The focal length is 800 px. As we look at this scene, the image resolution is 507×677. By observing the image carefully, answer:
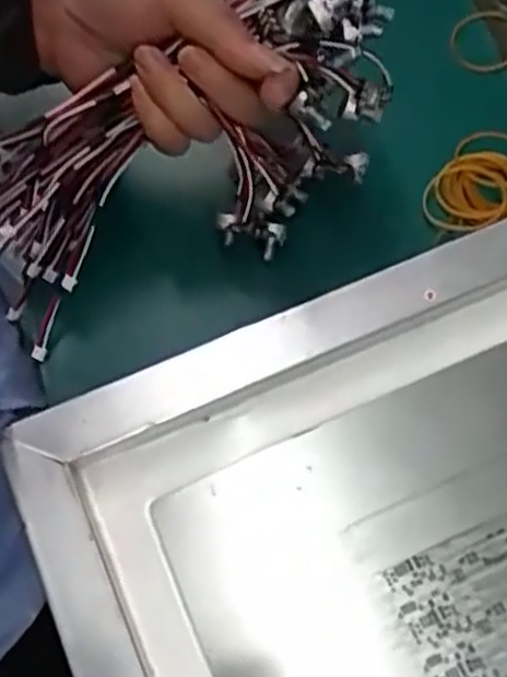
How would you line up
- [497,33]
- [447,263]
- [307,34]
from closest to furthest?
[307,34]
[447,263]
[497,33]

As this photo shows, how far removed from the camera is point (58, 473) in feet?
1.23

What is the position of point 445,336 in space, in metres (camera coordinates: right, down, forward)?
(0.099, -0.001, 0.413)

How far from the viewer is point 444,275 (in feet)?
1.35

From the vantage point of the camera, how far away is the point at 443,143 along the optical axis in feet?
1.50

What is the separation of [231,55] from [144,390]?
0.16m

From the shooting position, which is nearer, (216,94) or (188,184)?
(216,94)

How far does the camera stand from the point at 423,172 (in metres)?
0.45

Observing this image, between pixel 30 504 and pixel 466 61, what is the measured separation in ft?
1.16

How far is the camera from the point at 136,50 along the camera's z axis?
0.36m

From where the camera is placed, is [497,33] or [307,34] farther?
[497,33]

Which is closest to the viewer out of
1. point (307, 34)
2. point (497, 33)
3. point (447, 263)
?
point (307, 34)

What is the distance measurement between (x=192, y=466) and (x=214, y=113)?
0.17 metres

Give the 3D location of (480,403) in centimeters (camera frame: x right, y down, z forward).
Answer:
(11.6, 3.3, 40.8)

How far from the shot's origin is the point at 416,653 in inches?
14.22

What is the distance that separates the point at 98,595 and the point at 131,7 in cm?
26.0

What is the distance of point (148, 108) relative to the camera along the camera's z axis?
37.3 centimetres

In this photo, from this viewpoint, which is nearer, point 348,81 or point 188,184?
point 348,81

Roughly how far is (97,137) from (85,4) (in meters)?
0.06

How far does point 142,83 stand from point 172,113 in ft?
0.06

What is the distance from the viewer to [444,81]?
0.48m

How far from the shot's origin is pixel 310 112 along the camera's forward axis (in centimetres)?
37.8

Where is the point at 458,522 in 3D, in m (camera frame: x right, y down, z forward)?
(0.098, 0.088, 0.381)
